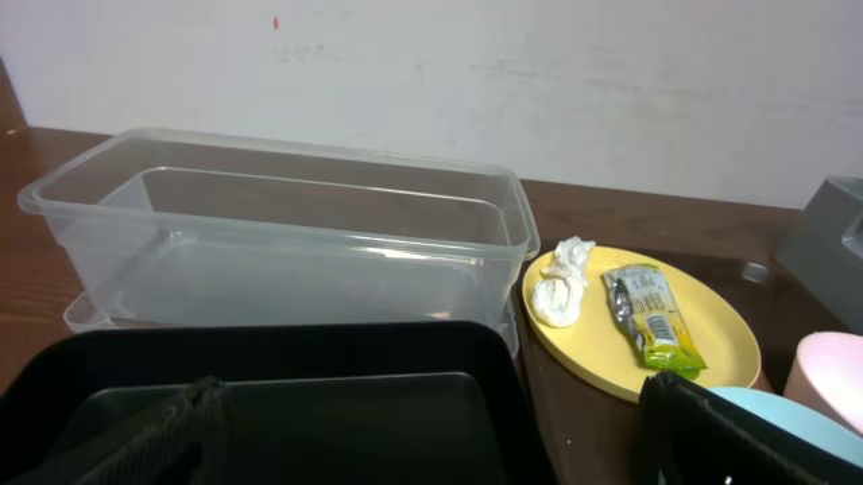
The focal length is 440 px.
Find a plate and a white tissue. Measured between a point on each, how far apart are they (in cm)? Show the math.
Plate: at (588, 345), depth ≈ 34.5 cm
White tissue: at (558, 291), depth ≈ 36.5 cm
Offset across the image ≈ 4.4 cm
Depth offset = 36.5 - 34.5 = 2.0 cm
Straight-line distance = √(offset across the image² + depth offset²) = √(4.4² + 2.0²) = 4.8 cm
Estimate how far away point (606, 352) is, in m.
0.34
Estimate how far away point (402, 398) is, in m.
0.29
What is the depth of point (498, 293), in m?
0.29
